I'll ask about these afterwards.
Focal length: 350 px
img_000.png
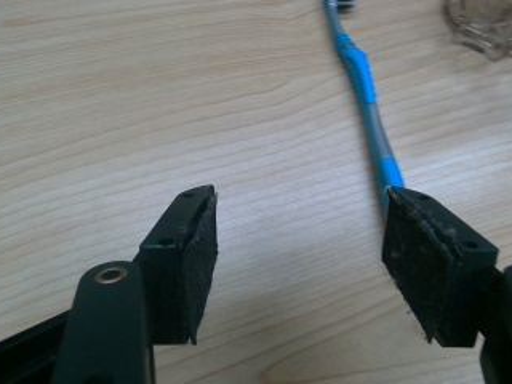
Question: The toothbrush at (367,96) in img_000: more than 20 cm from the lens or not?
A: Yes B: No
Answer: B

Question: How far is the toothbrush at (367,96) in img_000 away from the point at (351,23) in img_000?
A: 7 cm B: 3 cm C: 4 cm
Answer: A

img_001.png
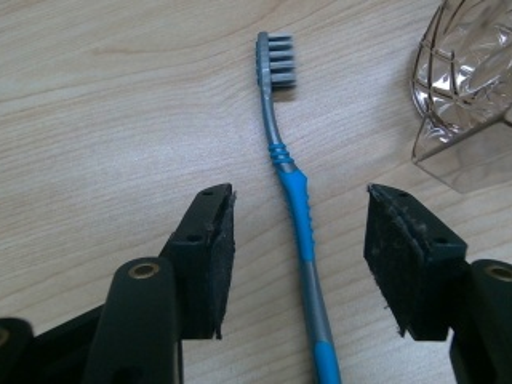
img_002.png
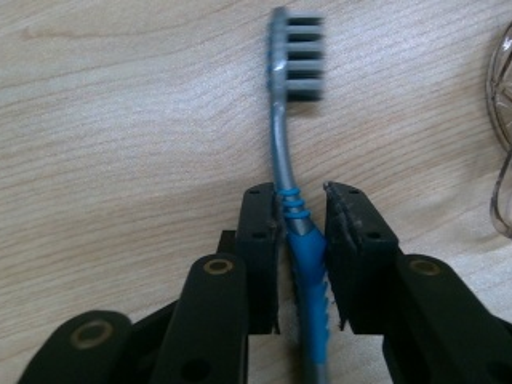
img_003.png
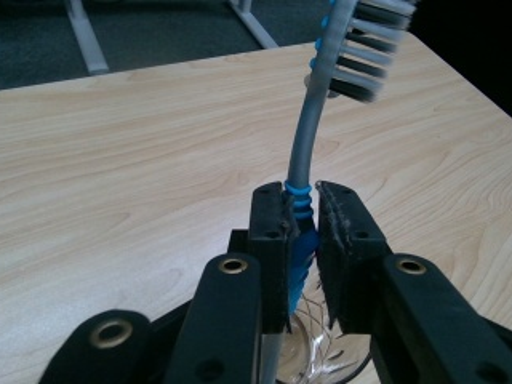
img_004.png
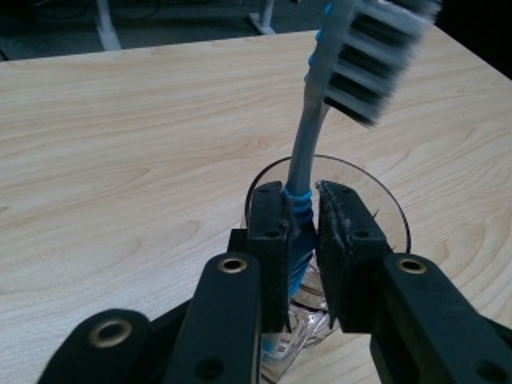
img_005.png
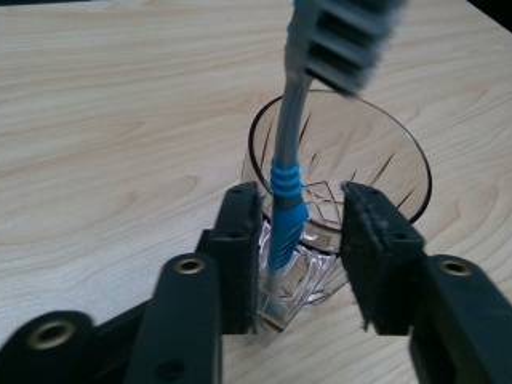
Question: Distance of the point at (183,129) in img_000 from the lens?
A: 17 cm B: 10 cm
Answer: A

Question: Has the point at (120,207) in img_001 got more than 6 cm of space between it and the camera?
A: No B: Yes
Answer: B

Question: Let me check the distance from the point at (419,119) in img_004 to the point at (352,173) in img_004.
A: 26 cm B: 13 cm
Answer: A

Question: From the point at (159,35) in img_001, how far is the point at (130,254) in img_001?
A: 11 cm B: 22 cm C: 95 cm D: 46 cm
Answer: A

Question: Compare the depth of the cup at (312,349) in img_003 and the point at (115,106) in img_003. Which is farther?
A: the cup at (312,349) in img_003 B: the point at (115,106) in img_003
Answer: B

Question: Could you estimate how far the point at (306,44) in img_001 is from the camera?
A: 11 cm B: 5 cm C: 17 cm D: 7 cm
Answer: C

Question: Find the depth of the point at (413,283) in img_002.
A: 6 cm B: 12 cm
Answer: A

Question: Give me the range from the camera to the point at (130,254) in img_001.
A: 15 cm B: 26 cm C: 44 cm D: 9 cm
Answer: A

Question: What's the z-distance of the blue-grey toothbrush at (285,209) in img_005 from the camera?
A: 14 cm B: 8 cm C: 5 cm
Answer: B

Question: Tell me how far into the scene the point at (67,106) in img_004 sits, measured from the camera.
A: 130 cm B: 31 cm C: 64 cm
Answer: B

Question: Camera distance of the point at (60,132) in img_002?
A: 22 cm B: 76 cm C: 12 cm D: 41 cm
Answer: C

